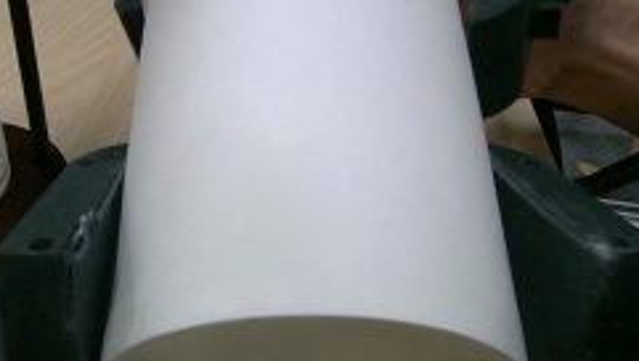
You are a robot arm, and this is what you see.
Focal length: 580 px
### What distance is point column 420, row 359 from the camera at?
~6.4 cm

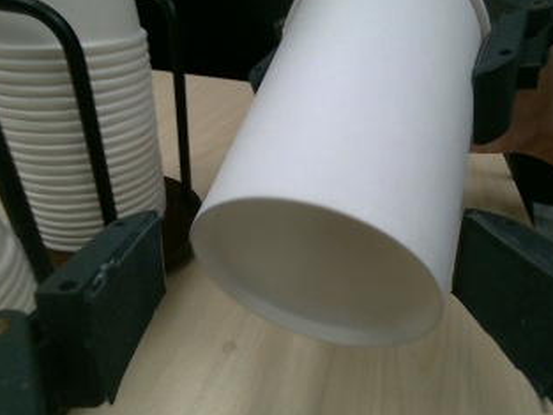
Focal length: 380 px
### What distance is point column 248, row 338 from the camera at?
~16.9 cm

